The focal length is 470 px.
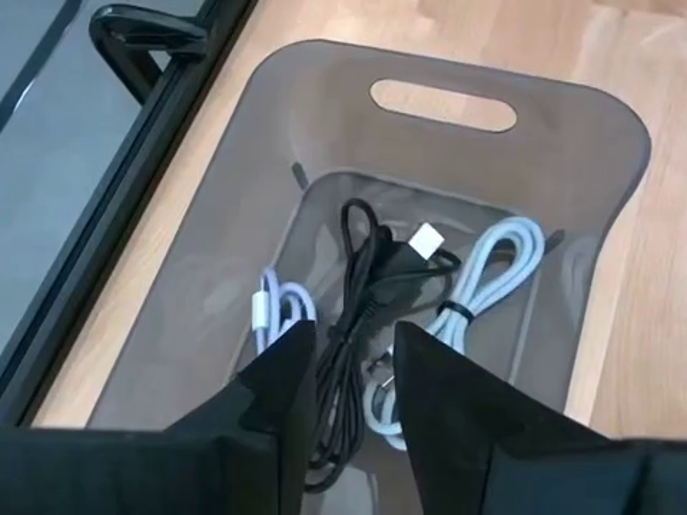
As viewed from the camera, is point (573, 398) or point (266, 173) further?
point (266, 173)

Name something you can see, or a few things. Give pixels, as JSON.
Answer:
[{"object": "black coiled cable", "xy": [355, 292]}]

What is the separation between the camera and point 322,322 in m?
0.22

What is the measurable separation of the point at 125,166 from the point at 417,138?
155 mm

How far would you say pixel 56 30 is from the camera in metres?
1.47

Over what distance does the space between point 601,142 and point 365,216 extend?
10.6cm

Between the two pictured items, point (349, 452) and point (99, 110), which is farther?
point (99, 110)

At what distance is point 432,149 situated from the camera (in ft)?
0.75

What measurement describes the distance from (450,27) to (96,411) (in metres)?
0.28

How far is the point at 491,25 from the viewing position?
0.27m

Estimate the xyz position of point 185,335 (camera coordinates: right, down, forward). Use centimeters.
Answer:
(-7.8, 3.8, 22.3)

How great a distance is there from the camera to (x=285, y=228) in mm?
236

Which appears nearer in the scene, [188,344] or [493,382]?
[493,382]

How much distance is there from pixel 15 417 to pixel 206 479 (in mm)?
232

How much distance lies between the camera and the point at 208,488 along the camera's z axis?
0.117 feet

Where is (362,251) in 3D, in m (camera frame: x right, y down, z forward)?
(0.008, -0.003, 0.200)

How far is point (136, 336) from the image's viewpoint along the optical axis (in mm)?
225

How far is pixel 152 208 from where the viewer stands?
0.25m
